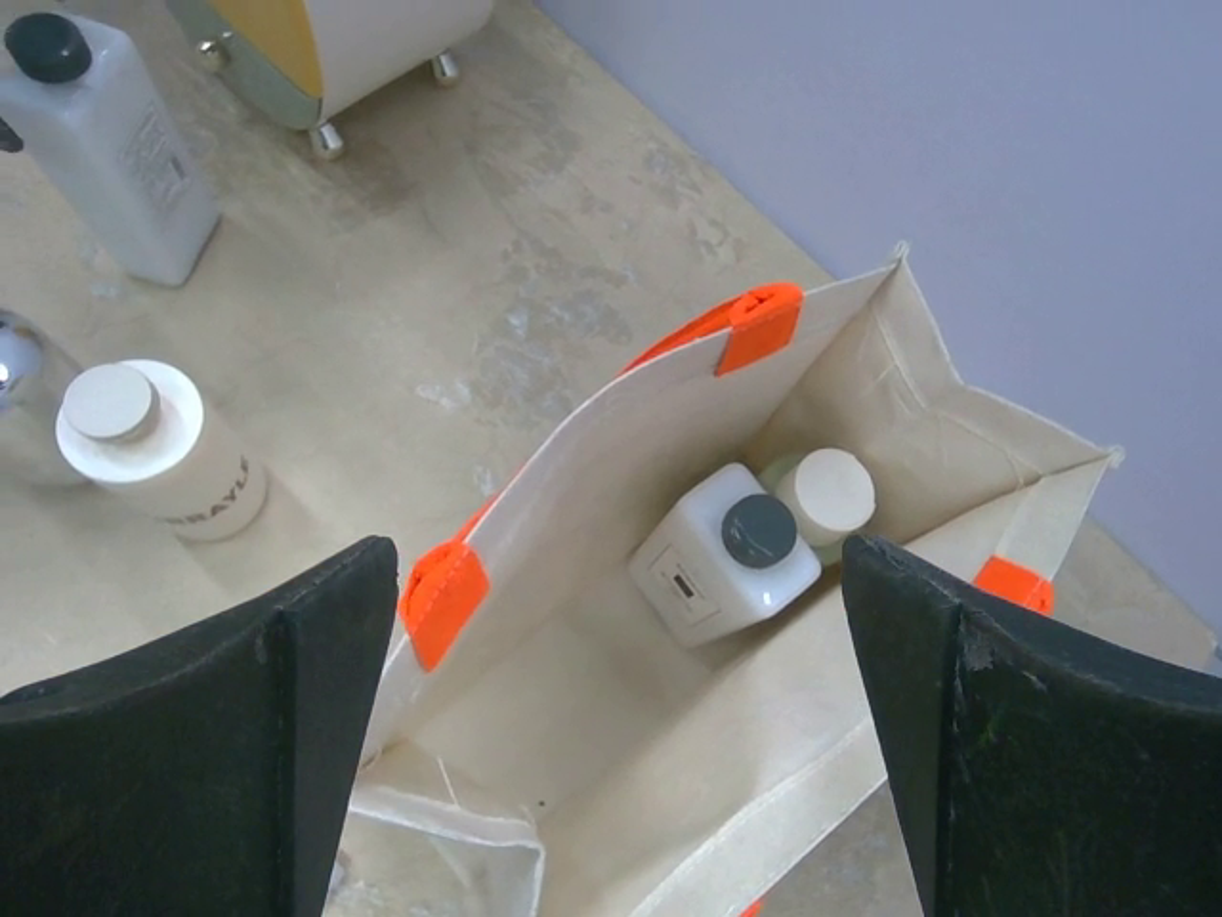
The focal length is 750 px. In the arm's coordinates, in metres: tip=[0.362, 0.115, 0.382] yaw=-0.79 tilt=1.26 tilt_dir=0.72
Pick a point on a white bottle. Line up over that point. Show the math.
White bottle: at (83, 104)
Where the gripper would land: (529, 691)
Gap right in the image ≈ -0.260 m
Gap up in the image ≈ 0.292 m
Image right, in the arm's axes = (cos(yaw), sin(yaw)) = (cos(-0.79), sin(-0.79)) = (0.704, -0.710)
Image up, in the arm's axes = (-sin(yaw), cos(yaw)) = (0.710, 0.704)
Move = gap right × image right + gap up × image up = -0.260 × (0.704, -0.710) + 0.292 × (0.710, 0.704) = (0.024, 0.390) m
New position = tip + move = (0.362, 0.115) + (0.024, 0.390) = (0.386, 0.505) m
Distance to move = √(0.024² + 0.390²) = 0.391 m
Lined up already (within 0.02 m)? 0.391 ≥ 0.02, so no
